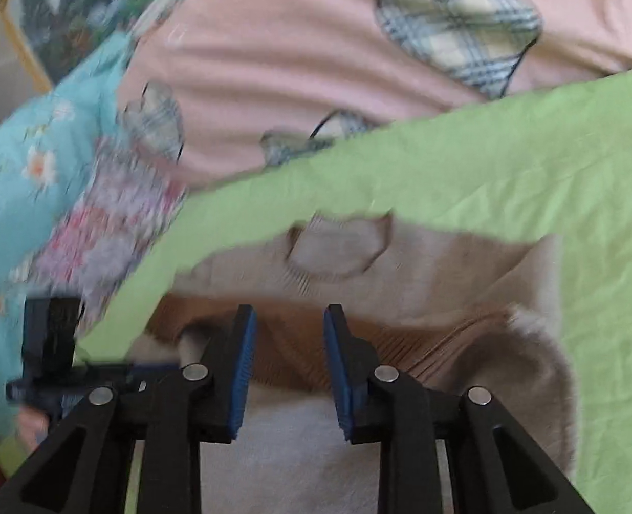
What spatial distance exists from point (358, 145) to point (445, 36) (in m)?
0.197

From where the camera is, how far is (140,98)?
528 mm

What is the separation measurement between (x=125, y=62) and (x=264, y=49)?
531mm

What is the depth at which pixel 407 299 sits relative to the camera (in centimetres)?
25.9

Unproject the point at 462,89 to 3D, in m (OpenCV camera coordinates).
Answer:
(0.193, -0.207, 0.333)

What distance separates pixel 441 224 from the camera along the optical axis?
0.292 meters

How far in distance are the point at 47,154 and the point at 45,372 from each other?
1.933 ft

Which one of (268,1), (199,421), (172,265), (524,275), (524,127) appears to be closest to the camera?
(199,421)

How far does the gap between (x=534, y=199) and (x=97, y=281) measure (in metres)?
0.748

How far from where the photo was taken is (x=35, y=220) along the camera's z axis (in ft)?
1.589

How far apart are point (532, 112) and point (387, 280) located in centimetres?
26.5

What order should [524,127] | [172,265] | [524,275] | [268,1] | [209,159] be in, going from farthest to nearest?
[209,159], [172,265], [268,1], [524,127], [524,275]

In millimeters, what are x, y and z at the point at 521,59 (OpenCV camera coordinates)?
(263, -233, 273)

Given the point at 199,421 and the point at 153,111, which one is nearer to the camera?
the point at 199,421

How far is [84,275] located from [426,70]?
28.18 inches

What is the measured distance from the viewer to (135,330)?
43.6cm

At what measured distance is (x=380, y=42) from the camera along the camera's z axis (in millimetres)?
324

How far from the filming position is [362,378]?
0.081 meters

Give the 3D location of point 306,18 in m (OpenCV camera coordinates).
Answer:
(-0.005, -0.305, 0.324)

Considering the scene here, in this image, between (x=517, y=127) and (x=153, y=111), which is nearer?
(x=517, y=127)

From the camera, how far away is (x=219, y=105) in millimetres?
470

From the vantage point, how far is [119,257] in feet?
1.955

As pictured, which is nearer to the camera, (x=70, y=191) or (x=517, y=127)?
(x=517, y=127)
